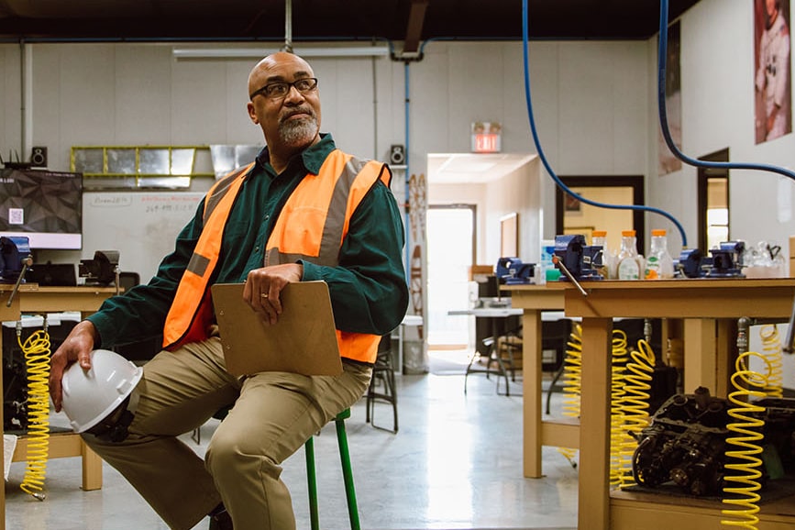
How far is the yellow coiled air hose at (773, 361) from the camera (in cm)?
541.8
